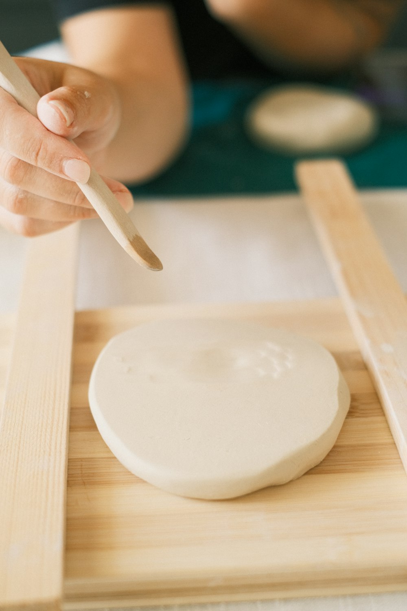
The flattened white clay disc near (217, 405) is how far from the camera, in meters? ~0.450 m.
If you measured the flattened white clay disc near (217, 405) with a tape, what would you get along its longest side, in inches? ~5.3 in.
